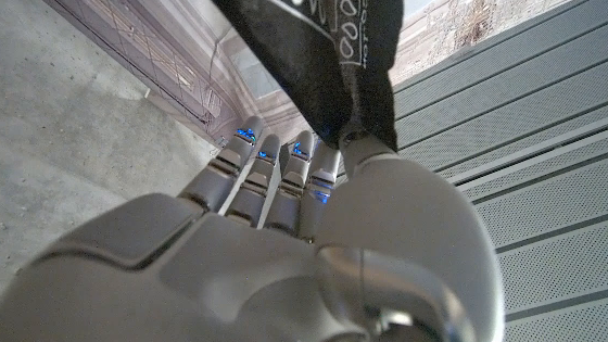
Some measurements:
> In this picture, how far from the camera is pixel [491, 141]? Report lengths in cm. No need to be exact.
115 cm or so.
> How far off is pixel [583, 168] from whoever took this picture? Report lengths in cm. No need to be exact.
The depth is 94 cm.
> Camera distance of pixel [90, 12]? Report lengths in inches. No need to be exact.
It's roughly 18 in from the lens.
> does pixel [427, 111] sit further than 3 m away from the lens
no
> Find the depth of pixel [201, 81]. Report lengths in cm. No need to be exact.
Roughly 60 cm from the viewpoint.
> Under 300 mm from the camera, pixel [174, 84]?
no
